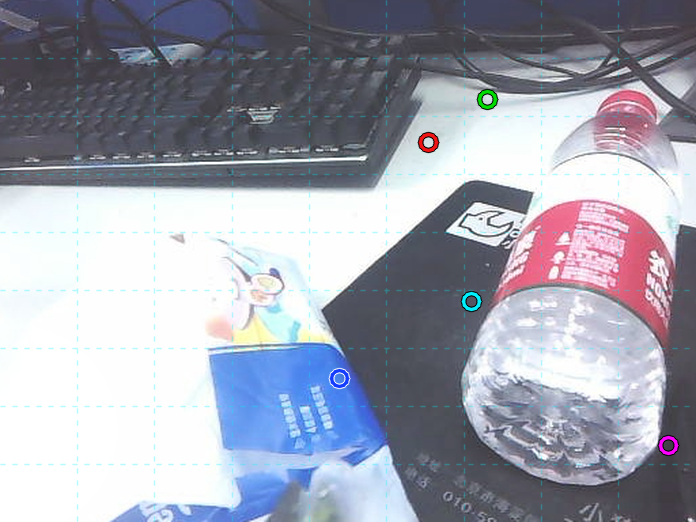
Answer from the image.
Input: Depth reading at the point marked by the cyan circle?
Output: Looks like 297 millimeters.
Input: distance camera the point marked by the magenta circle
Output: 216 millimeters, roughly.
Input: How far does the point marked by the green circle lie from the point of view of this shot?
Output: It's about 467 millimeters away.
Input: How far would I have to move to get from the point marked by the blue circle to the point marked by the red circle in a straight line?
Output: Somewhere around 247 millimeters.
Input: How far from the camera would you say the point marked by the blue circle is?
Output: The depth is 236 millimeters.
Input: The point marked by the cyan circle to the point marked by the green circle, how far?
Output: About 227 millimeters apart.
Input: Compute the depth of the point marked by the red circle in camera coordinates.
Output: Maybe 437 millimeters.
